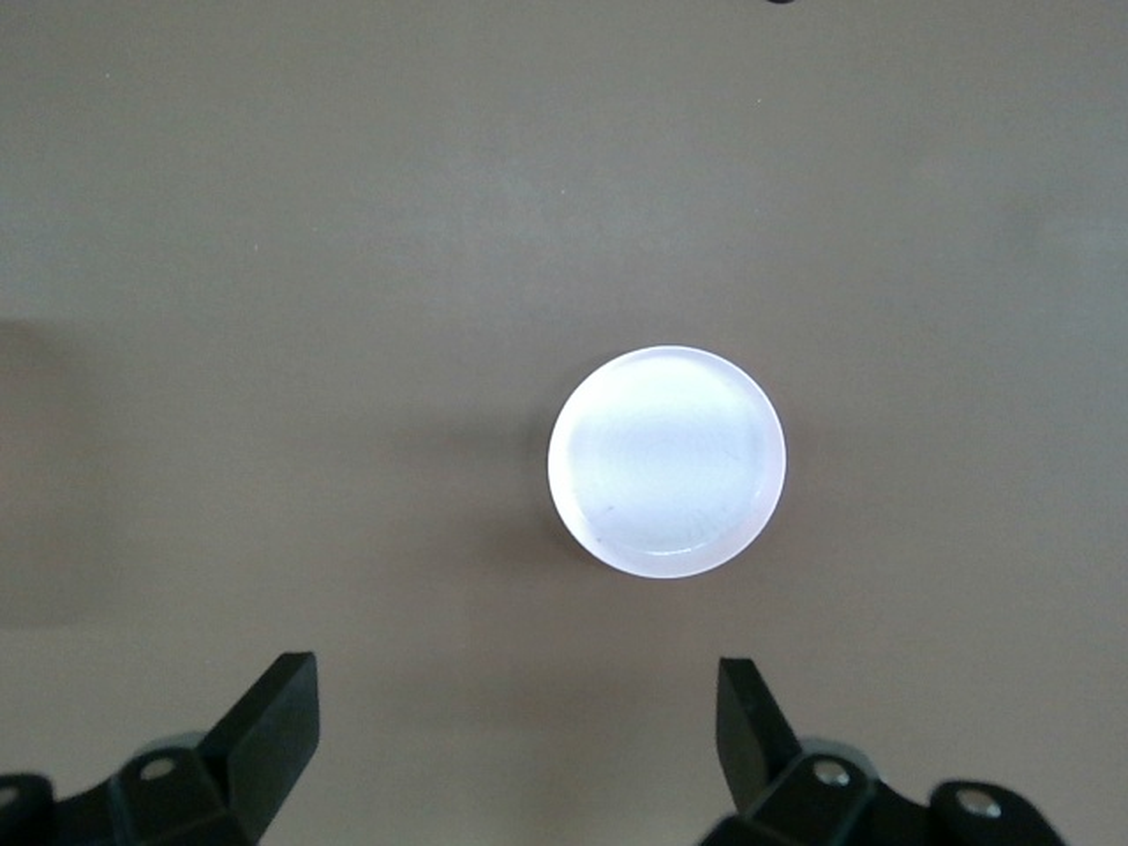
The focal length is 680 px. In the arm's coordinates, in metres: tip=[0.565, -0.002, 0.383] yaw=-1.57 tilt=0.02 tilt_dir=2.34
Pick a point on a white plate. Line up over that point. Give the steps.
White plate: at (667, 457)
Spot straight below the gripper: (556, 440)
Offset right in the picture ≈ 0.087 m
Offset up in the picture ≈ -0.016 m
Picture right, in the arm's axes = (cos(yaw), sin(yaw)) = (cos(-1.57), sin(-1.57)) = (0.001, -1.000)
Picture up, in the arm's axes = (-sin(yaw), cos(yaw)) = (1.000, 0.001)
Move = offset right × picture right + offset up × picture up = 0.087 × (0.001, -1.000) + (-0.016) × (1.000, 0.001) = (-0.016, -0.087) m
New position = tip + move = (0.565, -0.002) + (-0.016, -0.087) = (0.549, -0.089) m
Distance to move = √((-0.016)² + (-0.087)²) = 0.088 m
Lined up already (within 0.02 m)? 0.088 ≥ 0.02, so no
